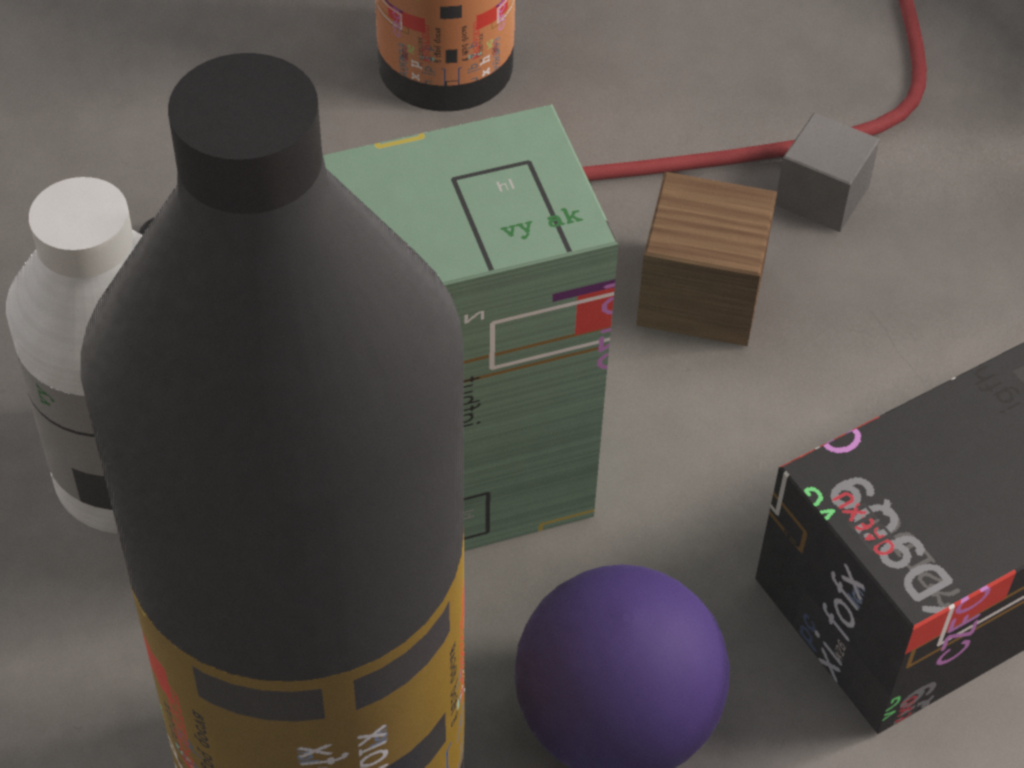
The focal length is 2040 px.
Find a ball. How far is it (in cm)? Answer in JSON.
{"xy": [622, 670], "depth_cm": 61.3}
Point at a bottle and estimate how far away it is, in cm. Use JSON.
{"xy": [284, 448], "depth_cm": 43.9}
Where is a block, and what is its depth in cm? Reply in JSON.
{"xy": [705, 258], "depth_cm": 74.1}
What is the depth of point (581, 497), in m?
0.710
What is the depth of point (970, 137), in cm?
84.0
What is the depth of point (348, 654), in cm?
50.2
